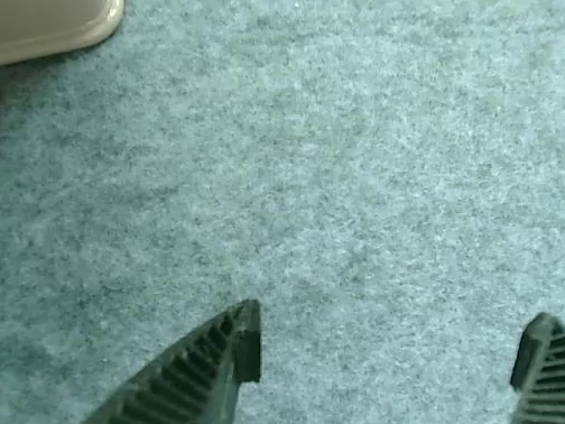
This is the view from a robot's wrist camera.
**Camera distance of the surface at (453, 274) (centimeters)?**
Approx. 16.9 centimeters

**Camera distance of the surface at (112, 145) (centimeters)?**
Approx. 17.3 centimeters

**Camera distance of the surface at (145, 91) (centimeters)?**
Approx. 18.0 centimeters

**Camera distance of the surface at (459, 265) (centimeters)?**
Approx. 17.0 centimeters

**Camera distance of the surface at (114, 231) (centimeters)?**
Approx. 16.5 centimeters

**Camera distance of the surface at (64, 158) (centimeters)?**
Approx. 17.1 centimeters

